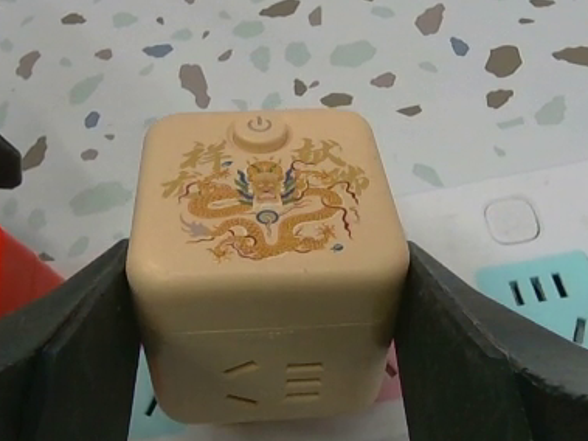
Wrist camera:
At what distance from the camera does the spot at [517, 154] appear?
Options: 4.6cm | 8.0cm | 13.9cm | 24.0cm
24.0cm

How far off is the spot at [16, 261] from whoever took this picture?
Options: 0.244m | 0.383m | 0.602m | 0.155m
0.155m

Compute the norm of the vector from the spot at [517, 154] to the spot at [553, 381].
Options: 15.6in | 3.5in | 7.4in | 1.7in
7.4in

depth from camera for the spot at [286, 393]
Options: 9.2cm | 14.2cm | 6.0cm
14.2cm

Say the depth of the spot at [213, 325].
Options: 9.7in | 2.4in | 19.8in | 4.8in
4.8in

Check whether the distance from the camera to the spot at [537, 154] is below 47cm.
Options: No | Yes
Yes

